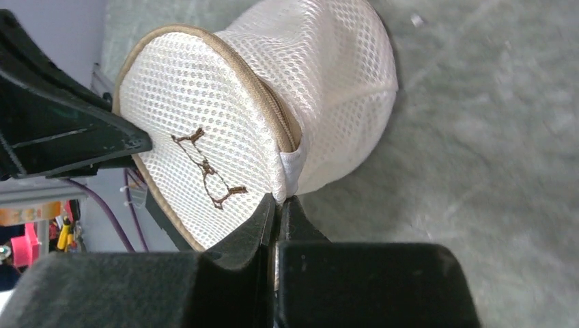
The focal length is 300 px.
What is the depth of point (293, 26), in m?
0.155
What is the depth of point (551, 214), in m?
0.151
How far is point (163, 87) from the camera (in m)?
0.170
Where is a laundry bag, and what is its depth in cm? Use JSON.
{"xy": [258, 99], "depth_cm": 12.6}
